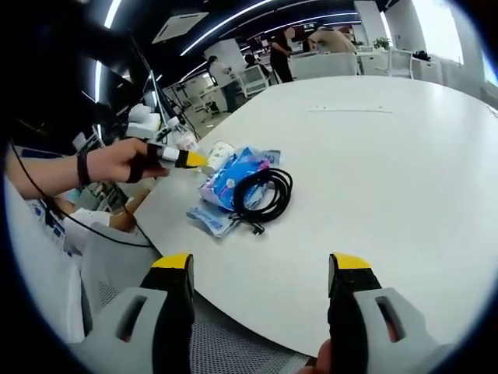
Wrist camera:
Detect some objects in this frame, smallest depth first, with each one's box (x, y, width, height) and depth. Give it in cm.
- black coiled cable: [231, 168, 62, 67], 29.1 cm
- white paper roll: [202, 141, 33, 34], 38.8 cm
- gray mesh chair: [290, 53, 68, 27], 91.5 cm
- white office chair: [239, 65, 30, 33], 268.4 cm
- white office chair: [188, 96, 19, 16], 430.8 cm

